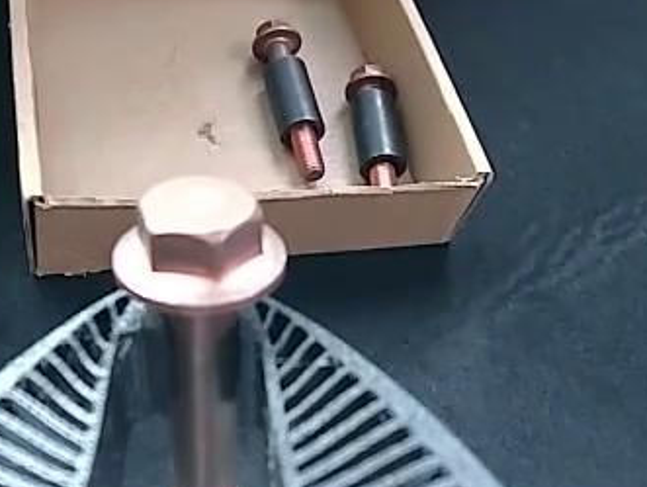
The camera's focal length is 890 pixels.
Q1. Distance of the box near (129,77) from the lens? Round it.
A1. 34cm

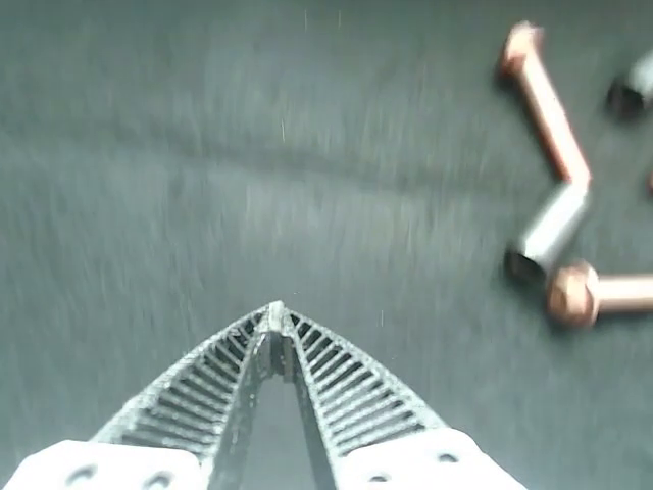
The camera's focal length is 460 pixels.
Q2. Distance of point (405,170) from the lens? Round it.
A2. 19cm

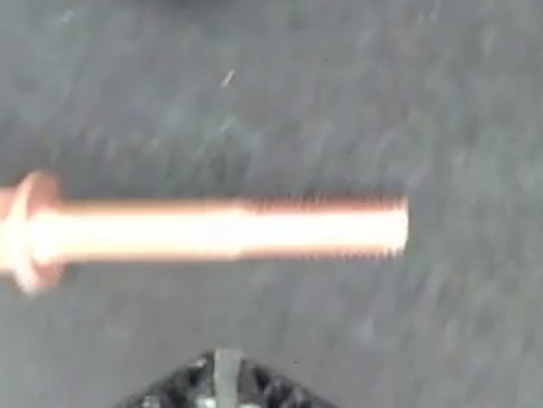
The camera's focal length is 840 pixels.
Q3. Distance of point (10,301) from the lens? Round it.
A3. 18cm

